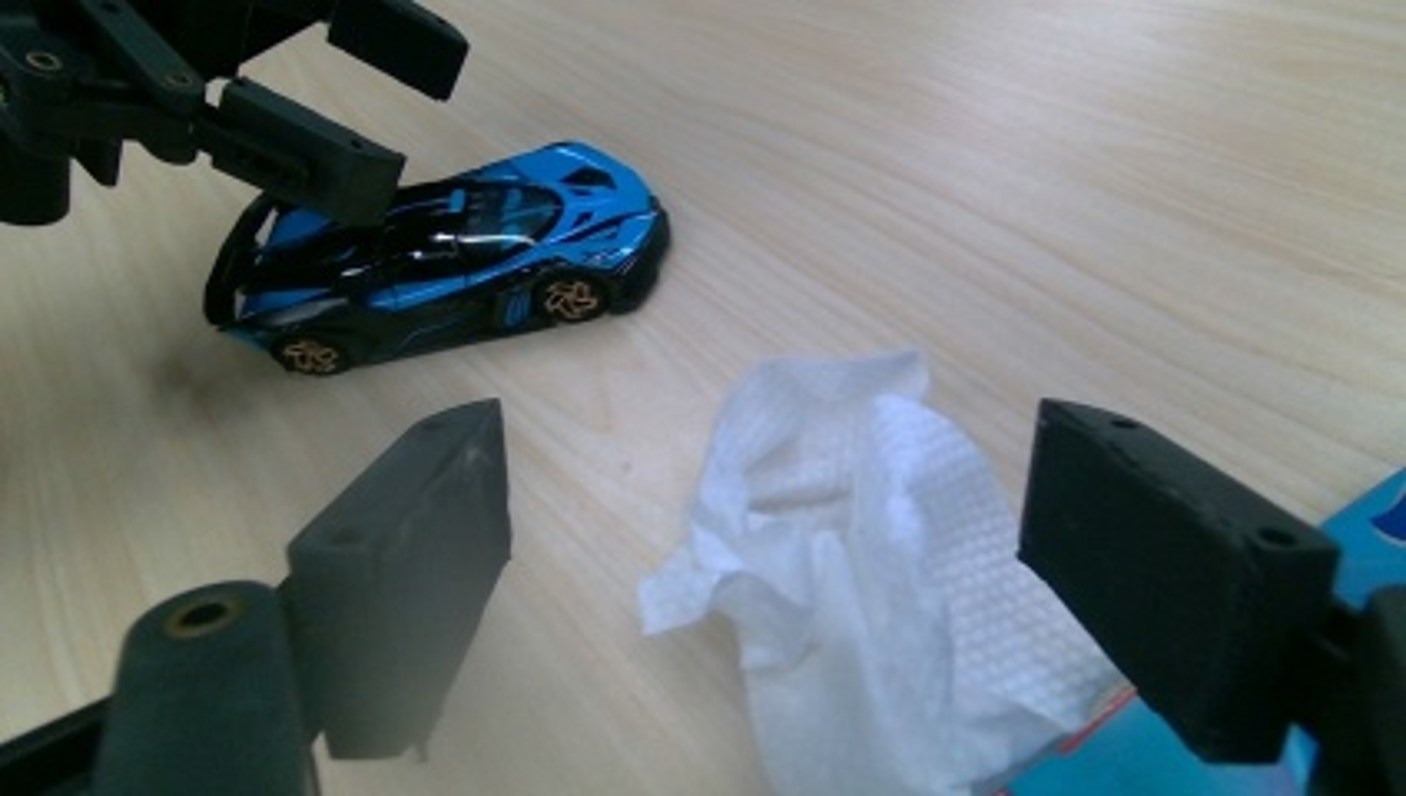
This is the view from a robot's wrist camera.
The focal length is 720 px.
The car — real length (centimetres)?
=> 15.3
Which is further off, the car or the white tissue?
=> car
